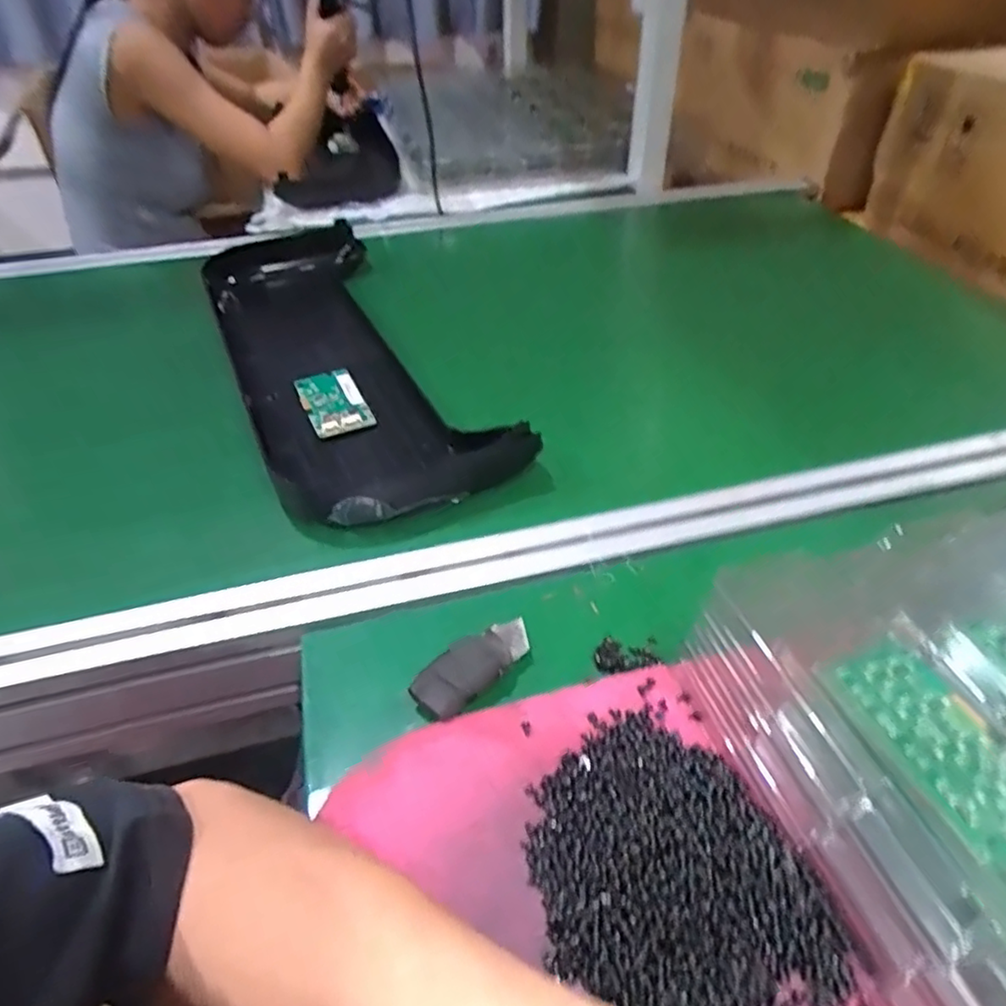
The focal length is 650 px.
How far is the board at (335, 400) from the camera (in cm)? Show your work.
Endpoints: (304, 411), (361, 394)
Real size ≈ 5.2 cm
Size in pixels = √((361 - 304)² + (411 - 394)²) = 59 px
Distance = focal length × real size / size in pixels = 650 × 5.2 / 59 = 57.3 cm
